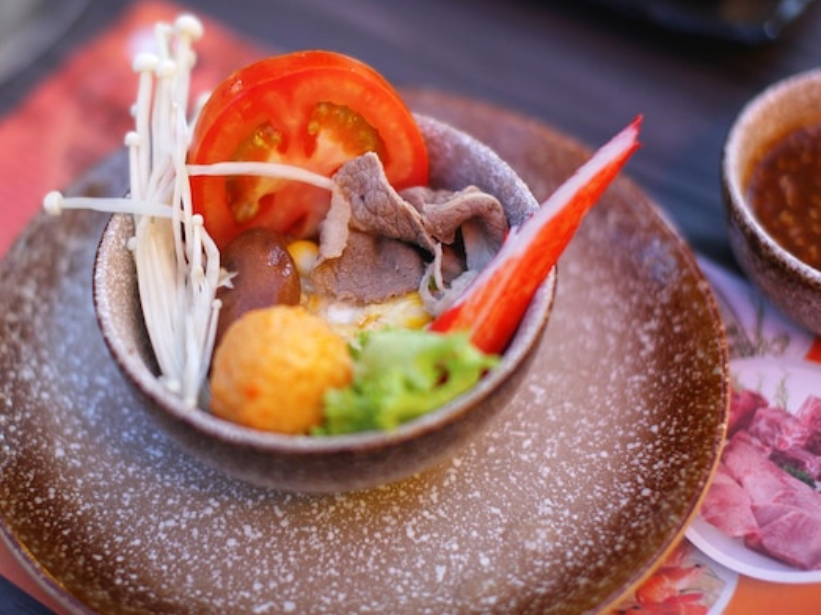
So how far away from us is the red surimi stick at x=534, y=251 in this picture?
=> The red surimi stick at x=534, y=251 sits about 12.4in away.
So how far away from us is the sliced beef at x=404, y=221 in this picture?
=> The sliced beef at x=404, y=221 sits about 13.6in away.
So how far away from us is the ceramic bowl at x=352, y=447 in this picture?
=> The ceramic bowl at x=352, y=447 sits about 11.5in away.
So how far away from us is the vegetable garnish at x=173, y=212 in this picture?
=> The vegetable garnish at x=173, y=212 sits about 13.4in away.
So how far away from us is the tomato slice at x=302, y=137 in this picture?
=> The tomato slice at x=302, y=137 sits about 13.7in away.
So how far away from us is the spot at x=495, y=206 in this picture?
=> The spot at x=495, y=206 sits about 13.3in away.
